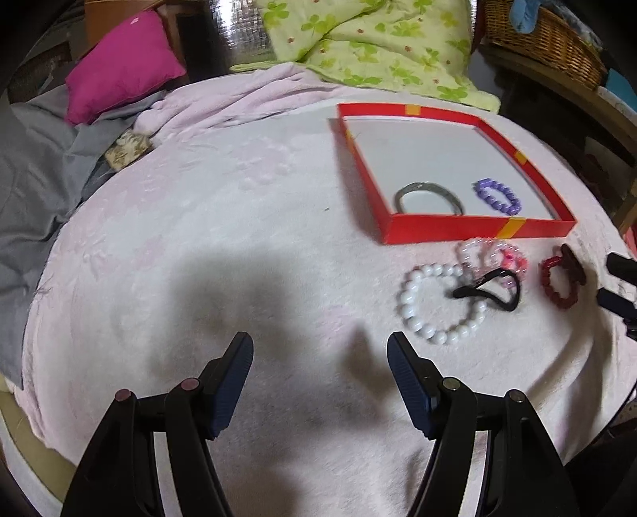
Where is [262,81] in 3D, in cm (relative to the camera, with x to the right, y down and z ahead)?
(-11.7, -40.0, 38.5)

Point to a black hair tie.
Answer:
[492,289]

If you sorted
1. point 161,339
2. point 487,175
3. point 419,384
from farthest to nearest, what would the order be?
point 487,175
point 161,339
point 419,384

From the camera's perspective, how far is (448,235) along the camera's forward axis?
0.582 ft

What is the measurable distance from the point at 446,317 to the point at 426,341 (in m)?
0.023

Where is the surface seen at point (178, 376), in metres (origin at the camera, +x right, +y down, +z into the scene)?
(-0.094, 0.070, 0.134)

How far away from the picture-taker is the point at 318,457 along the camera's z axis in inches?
4.26

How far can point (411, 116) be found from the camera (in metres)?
0.318

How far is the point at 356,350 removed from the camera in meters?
0.143

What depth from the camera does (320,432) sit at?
0.117 meters

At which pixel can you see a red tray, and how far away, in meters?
[470, 228], 0.171 meters

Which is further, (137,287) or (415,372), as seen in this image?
(137,287)

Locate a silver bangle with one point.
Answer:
(429, 196)

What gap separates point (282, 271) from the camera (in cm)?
17.7

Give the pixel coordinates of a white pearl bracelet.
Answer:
(438, 304)

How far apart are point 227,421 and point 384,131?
1.172 feet

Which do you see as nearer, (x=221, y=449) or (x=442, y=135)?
(x=221, y=449)

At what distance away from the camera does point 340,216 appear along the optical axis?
0.208m

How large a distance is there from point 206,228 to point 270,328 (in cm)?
11.9

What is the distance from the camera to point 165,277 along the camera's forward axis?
0.179 metres

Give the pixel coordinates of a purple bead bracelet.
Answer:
(499, 196)

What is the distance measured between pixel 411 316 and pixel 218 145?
1.159 feet
